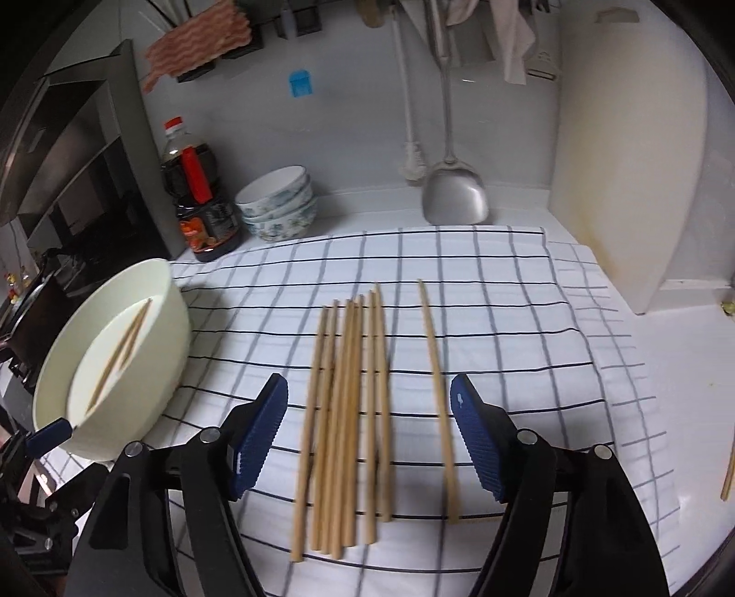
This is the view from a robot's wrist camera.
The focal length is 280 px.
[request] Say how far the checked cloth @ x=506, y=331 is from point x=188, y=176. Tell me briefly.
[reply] Roughly 47.6 cm in a straight line.
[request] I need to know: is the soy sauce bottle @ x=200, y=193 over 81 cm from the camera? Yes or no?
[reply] no
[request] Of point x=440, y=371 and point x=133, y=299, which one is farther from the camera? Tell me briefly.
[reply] Farther: point x=133, y=299
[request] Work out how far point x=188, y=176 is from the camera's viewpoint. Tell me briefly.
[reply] Depth: 33.3 cm.
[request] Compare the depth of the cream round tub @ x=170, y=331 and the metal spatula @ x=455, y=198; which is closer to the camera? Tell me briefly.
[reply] The cream round tub is closer.
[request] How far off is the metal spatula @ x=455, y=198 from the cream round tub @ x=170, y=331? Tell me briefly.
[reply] Roughly 37.3 cm in a straight line.
